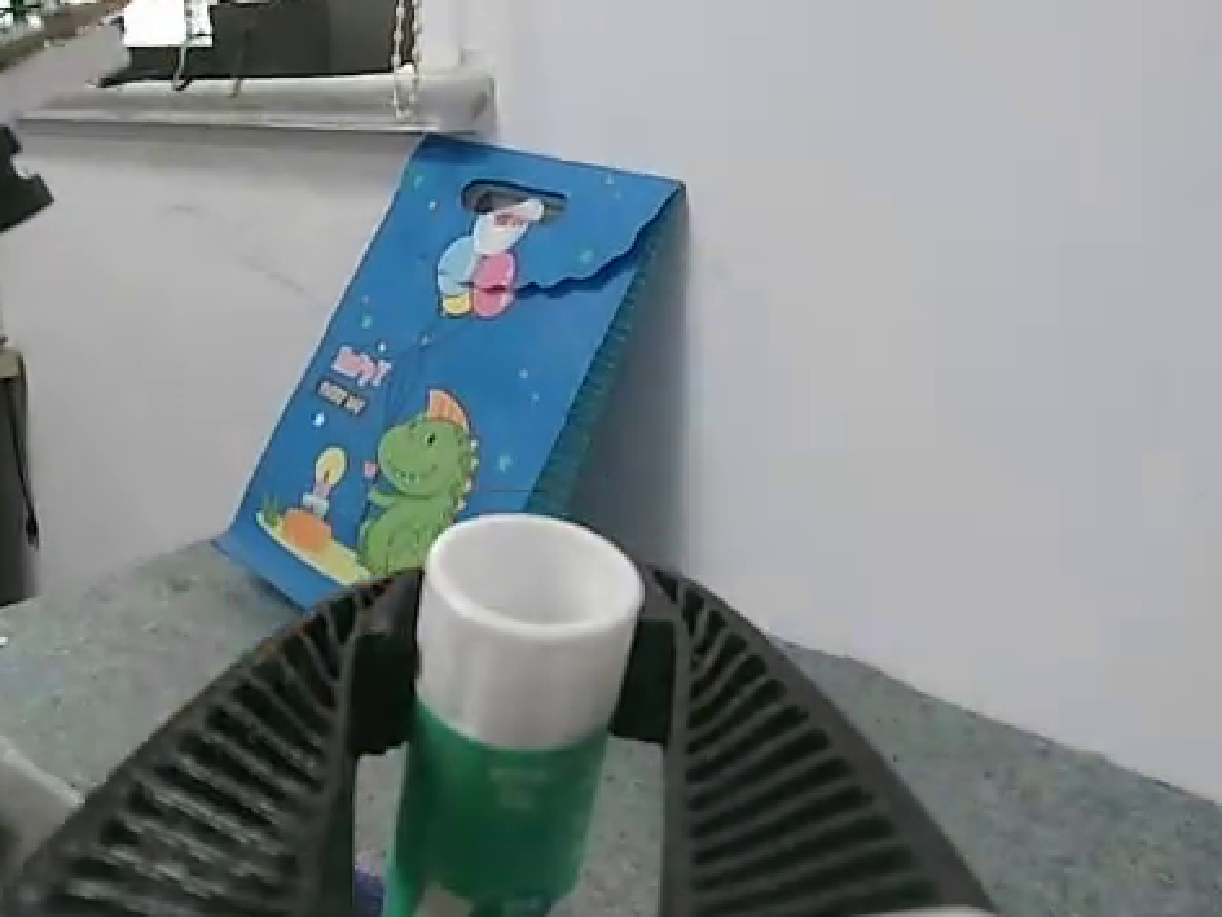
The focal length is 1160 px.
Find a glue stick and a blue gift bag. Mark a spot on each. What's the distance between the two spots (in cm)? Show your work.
Glue stick: at (508, 744), depth: about 11.2 cm
Blue gift bag: at (464, 397), depth: about 58.5 cm
Offset in the image plane: about 5.8 cm
Depth offset = 58.5 - 11.2 = 47.3 cm
Total distance = sqrt(offset in the image plane^2 + depth offset^2) = sqrt(5.8^2 + 47.3^2) = 47.7 cm
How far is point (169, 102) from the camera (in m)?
0.845
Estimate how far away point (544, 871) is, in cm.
12.1
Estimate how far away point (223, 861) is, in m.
0.082
